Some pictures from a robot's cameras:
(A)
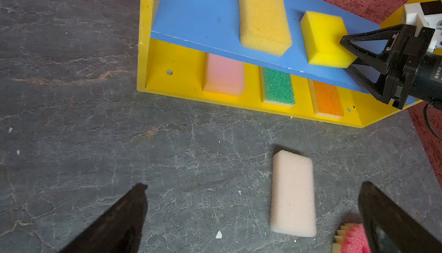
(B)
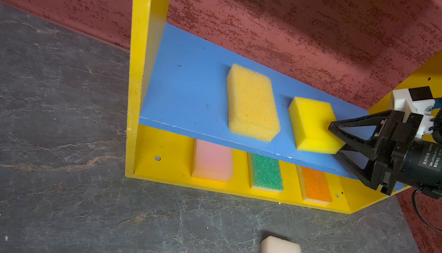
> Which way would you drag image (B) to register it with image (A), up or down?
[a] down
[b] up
b
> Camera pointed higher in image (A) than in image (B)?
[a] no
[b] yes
a
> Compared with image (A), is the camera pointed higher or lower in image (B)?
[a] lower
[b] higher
b
